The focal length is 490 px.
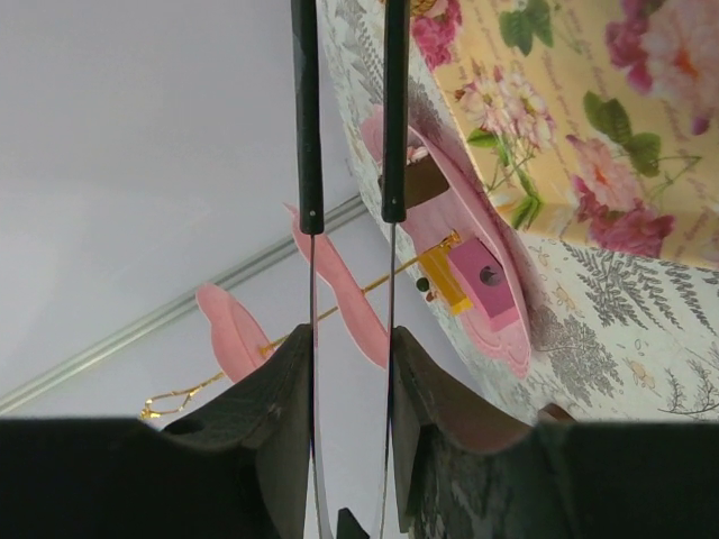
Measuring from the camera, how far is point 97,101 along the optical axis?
0.490 metres

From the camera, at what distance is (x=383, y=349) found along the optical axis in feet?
1.115

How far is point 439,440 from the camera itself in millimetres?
61

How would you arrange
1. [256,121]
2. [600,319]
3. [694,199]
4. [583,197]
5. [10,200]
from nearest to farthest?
1. [694,199]
2. [583,197]
3. [600,319]
4. [10,200]
5. [256,121]

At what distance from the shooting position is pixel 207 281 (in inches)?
37.22

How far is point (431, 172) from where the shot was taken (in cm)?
36.8

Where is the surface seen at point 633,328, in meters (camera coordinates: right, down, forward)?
(0.135, 0.029, 0.238)

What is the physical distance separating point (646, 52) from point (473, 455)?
0.144 meters

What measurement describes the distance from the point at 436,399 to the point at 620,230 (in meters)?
0.135

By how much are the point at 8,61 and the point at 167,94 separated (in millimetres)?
148

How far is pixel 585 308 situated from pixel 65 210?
595 millimetres

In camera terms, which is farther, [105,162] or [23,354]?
[23,354]

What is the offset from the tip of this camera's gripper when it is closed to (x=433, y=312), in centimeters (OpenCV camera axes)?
(12.8, 5.4, 68.8)

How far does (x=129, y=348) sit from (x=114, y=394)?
0.301ft

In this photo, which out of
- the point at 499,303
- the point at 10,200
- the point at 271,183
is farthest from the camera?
the point at 271,183

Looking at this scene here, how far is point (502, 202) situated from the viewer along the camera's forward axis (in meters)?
0.271

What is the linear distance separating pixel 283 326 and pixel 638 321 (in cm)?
75.8

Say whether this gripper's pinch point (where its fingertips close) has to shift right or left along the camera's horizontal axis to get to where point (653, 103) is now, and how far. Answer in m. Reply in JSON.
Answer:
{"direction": "right", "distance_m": 0.091}

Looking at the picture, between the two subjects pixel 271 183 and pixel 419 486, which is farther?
pixel 271 183

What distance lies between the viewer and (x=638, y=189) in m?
0.175

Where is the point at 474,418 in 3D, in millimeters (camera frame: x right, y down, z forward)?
(18, 24, 77)

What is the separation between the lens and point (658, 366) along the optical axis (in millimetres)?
234

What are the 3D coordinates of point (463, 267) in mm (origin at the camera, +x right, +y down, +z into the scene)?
(78, -1, 368)

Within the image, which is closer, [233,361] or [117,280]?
[233,361]

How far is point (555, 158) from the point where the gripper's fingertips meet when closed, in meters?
0.131

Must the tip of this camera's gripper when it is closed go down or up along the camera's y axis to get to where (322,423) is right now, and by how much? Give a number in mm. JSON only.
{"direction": "down", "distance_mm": 259}

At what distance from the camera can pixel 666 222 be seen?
0.165 meters
